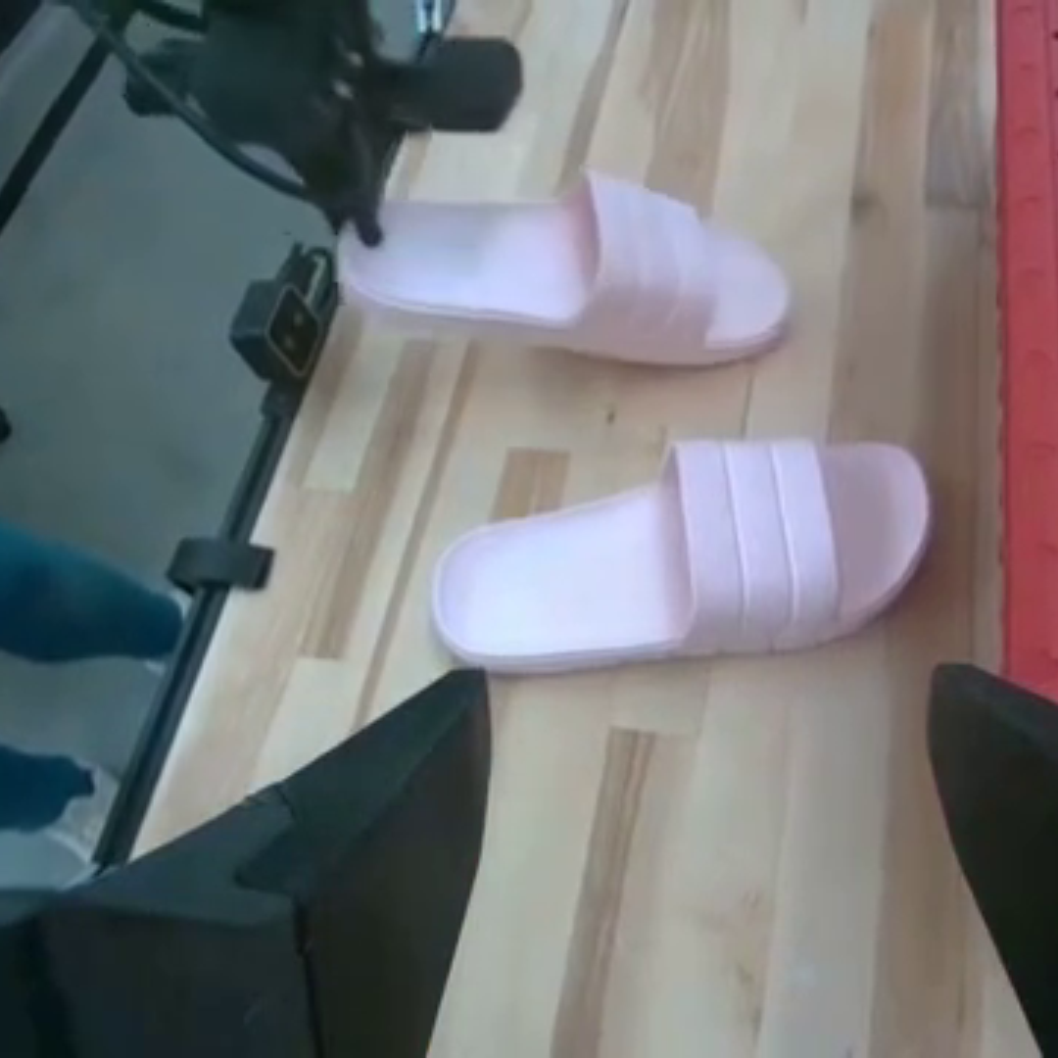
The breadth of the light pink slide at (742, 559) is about 3.8 in.
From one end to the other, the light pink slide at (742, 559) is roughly 9.5 in.
